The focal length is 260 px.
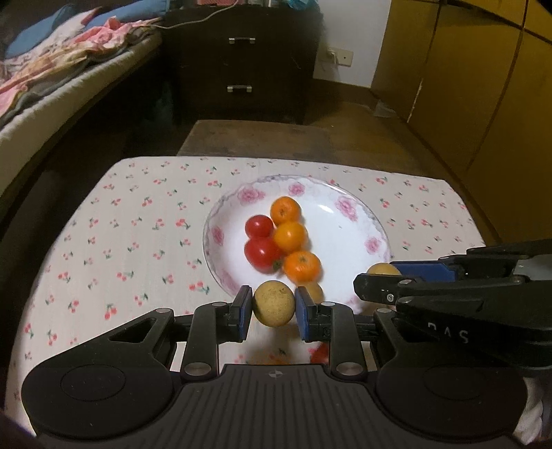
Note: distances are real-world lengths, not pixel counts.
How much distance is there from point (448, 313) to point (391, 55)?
1.388 m

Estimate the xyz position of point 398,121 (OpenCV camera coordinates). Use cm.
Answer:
(59.0, -53.5, 104.9)

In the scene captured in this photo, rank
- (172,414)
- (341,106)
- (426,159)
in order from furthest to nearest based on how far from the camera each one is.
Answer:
1. (341,106)
2. (426,159)
3. (172,414)

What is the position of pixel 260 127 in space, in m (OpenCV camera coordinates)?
(-0.030, -0.208, 0.480)

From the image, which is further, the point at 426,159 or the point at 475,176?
the point at 426,159

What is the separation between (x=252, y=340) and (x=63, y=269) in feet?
0.751

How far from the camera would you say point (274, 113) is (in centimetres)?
98.6

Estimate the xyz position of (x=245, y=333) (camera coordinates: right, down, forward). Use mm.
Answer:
(-14, 46, 112)

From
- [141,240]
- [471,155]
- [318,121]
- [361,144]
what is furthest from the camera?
[318,121]

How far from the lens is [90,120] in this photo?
1.224 ft

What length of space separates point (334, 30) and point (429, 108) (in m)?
0.658

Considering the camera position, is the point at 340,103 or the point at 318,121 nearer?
the point at 318,121

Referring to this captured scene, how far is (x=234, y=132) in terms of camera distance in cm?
46.1

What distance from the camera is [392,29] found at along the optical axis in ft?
2.937

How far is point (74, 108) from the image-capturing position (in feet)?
1.009

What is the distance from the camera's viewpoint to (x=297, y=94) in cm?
92.6

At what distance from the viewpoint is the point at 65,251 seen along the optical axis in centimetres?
23.6

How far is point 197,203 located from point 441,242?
13.04 inches

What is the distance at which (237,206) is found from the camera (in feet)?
0.934

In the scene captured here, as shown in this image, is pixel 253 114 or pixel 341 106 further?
pixel 341 106

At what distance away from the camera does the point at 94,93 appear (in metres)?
0.361

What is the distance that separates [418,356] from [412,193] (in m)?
0.361

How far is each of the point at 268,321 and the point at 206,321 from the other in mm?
61
